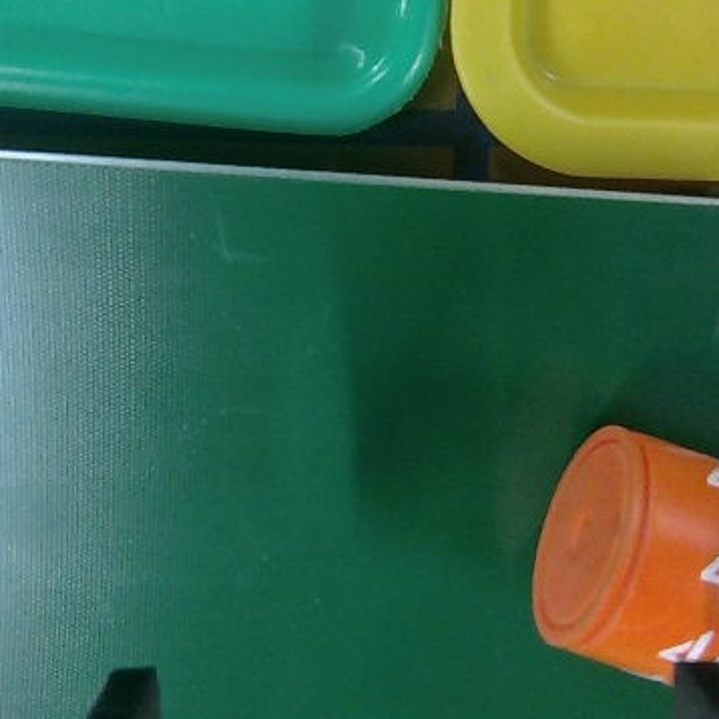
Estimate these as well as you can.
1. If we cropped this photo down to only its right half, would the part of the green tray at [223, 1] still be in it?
no
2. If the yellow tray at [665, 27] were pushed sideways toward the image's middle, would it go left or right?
left
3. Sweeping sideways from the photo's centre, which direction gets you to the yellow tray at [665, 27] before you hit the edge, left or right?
right
